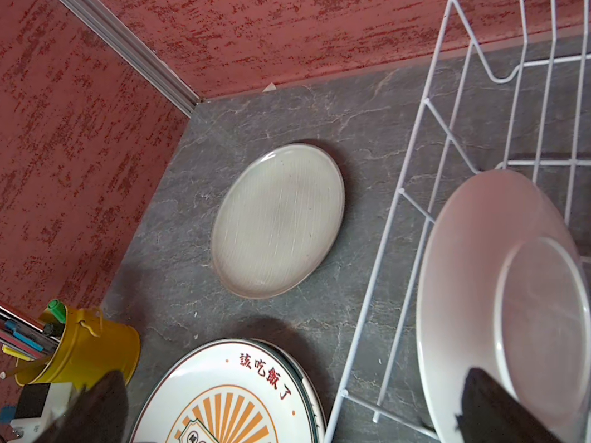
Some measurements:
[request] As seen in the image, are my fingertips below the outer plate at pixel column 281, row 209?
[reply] yes
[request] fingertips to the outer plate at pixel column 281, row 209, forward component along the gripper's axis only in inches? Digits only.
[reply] 14.7
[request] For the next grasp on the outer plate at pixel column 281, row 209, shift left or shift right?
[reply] left
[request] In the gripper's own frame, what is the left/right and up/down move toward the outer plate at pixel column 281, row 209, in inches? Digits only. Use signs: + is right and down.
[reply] (-0.5, 6.5)
